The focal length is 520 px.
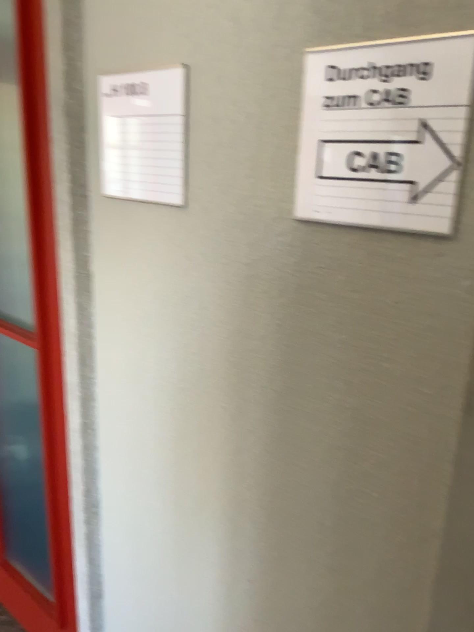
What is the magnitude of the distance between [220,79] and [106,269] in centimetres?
43

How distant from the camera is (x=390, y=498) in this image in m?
0.71

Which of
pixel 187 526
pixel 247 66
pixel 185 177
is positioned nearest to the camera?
pixel 247 66

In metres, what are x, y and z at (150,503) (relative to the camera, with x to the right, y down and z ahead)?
(-0.18, 0.41, 1.10)

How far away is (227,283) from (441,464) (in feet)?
1.32

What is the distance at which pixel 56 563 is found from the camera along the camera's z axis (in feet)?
4.86

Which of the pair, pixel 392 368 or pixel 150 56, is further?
pixel 150 56

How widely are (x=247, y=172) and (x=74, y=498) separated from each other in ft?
2.89

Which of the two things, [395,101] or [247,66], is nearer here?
[395,101]

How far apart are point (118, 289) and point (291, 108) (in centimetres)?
49

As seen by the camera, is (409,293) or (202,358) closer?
(409,293)

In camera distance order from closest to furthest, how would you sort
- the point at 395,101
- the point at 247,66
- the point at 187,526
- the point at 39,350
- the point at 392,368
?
1. the point at 395,101
2. the point at 392,368
3. the point at 247,66
4. the point at 187,526
5. the point at 39,350

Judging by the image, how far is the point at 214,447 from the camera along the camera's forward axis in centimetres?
93

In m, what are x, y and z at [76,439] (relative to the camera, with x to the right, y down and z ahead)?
(-0.36, 0.29, 1.18)

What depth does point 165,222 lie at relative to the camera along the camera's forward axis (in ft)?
2.96

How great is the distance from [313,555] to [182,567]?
1.16 ft

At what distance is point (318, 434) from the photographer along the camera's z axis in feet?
2.54

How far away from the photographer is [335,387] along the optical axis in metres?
0.74

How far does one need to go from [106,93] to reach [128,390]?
0.56 metres

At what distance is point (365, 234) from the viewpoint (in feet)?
2.19

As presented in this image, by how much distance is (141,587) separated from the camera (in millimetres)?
1164

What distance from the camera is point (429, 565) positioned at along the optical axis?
69cm

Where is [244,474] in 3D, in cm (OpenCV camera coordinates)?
(1, 28, 89)
